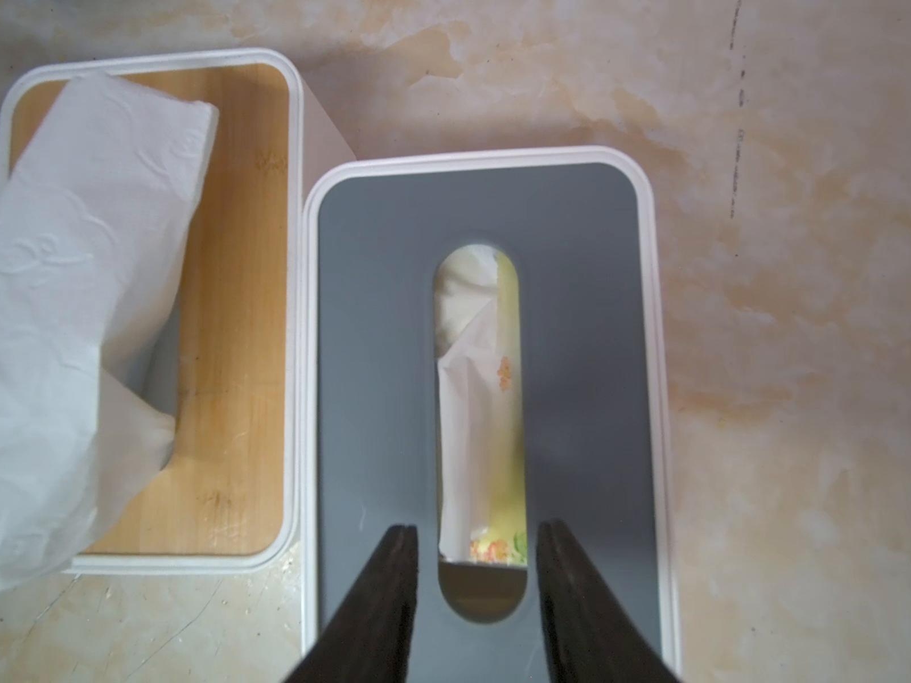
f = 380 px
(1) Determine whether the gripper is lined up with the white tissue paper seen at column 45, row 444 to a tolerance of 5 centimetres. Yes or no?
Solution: No
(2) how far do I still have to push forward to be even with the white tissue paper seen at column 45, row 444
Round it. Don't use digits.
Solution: One centimetre
